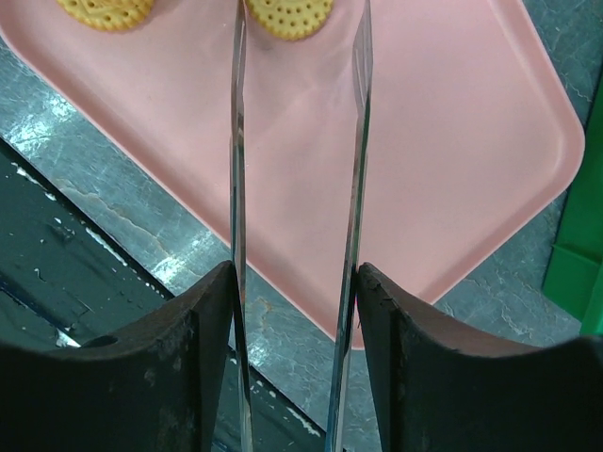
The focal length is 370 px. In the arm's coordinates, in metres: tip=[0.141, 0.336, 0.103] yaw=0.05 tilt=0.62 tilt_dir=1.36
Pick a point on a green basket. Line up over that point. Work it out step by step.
Green basket: pixel (575, 273)
Where the gripper would land: (270, 215)
Offset right in the picture ≈ 0.214 m
Offset up in the picture ≈ -0.049 m
Picture right, in the arm's axes = (cos(yaw), sin(yaw)) = (cos(0.05), sin(0.05)) = (0.999, 0.050)
Picture up, in the arm's axes = (-sin(yaw), cos(yaw)) = (-0.050, 0.999)
Move = offset right × picture right + offset up × picture up = 0.214 × (0.999, 0.050) + (-0.049) × (-0.050, 0.999) = (0.216, -0.038) m
Target = tip + move = (0.141, 0.336) + (0.216, -0.038) = (0.357, 0.298) m
Distance to move = √(0.216² + (-0.038)²) = 0.219 m
Lined up before the move (within 0.02 m)? 0.219 ≥ 0.02, so no
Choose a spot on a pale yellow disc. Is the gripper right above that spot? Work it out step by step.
Pale yellow disc: pixel (292, 19)
Where the gripper would land: (270, 215)
Offset right in the picture ≈ 0.013 m
Offset up in the picture ≈ 0.108 m
Picture right, in the arm's axes = (cos(yaw), sin(yaw)) = (cos(0.05), sin(0.05)) = (0.999, 0.050)
Picture up, in the arm's axes = (-sin(yaw), cos(yaw)) = (-0.050, 0.999)
Move = offset right × picture right + offset up × picture up = 0.013 × (0.999, 0.050) + 0.108 × (-0.050, 0.999) = (0.008, 0.109) m
Target = tip + move = (0.141, 0.336) + (0.008, 0.109) = (0.149, 0.445) m
Distance to move = √(0.008² + 0.109²) = 0.109 m
Lined up (within 0.02 m)? 0.109 ≥ 0.02, so no
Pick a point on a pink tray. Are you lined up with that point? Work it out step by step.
Pink tray: pixel (476, 143)
Where the gripper would land: (270, 215)
Offset right in the picture ≈ 0.137 m
Offset up in the picture ≈ 0.042 m
Picture right, in the arm's axes = (cos(yaw), sin(yaw)) = (cos(0.05), sin(0.05)) = (0.999, 0.050)
Picture up, in the arm's axes = (-sin(yaw), cos(yaw)) = (-0.050, 0.999)
Move = offset right × picture right + offset up × picture up = 0.137 × (0.999, 0.050) + 0.042 × (-0.050, 0.999) = (0.135, 0.049) m
Target = tip + move = (0.141, 0.336) + (0.135, 0.049) = (0.276, 0.385) m
Distance to move = √(0.135² + 0.049²) = 0.144 m
Lined up (within 0.02 m)? 0.144 ≥ 0.02, so no
